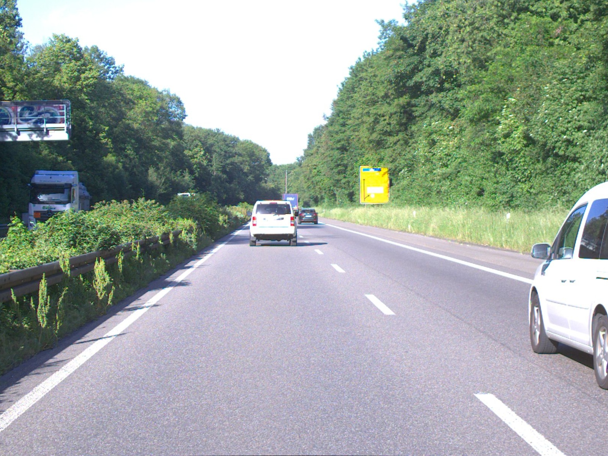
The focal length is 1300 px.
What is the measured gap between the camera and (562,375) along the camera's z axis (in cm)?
1176

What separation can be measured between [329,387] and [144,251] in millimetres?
15497

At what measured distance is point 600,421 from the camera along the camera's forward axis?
934 cm

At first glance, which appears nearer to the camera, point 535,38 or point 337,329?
point 337,329

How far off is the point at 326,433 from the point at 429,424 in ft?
2.60

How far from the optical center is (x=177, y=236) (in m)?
36.8

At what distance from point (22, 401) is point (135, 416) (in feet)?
3.44

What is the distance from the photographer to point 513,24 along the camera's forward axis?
68.8 meters

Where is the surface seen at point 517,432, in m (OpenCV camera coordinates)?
(1.44, 1.36, 8.78)

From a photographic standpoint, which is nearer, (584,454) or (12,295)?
(584,454)

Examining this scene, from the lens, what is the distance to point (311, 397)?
1030 cm

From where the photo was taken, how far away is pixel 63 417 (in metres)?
9.24

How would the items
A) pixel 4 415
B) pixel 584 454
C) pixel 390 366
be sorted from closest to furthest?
1. pixel 584 454
2. pixel 4 415
3. pixel 390 366

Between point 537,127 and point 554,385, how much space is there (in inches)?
1824

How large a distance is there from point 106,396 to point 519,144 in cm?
5072

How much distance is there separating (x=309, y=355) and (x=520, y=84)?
1651 inches

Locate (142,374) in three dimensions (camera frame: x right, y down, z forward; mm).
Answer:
(-1442, 1303, 11630)

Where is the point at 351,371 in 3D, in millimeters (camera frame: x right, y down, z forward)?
(438, 1302, 11951)

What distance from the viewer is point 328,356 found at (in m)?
13.2

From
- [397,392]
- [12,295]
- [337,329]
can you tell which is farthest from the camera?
[337,329]

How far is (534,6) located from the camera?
7107cm

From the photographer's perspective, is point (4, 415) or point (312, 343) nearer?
point (4, 415)

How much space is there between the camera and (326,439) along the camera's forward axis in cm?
856
